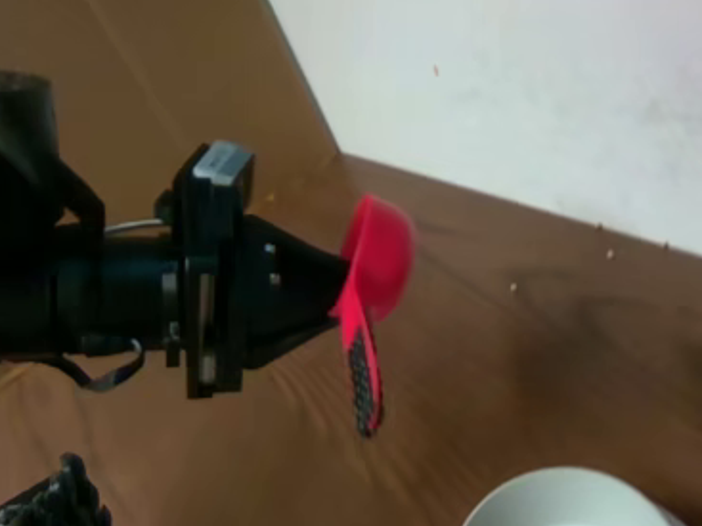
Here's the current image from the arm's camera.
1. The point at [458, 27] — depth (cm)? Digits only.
63.0
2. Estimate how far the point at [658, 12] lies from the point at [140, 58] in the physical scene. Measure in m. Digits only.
0.686
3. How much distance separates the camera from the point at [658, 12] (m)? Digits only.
0.437
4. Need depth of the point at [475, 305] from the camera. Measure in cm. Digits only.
62.0
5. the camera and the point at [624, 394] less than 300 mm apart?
No
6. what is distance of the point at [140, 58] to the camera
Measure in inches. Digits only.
34.7
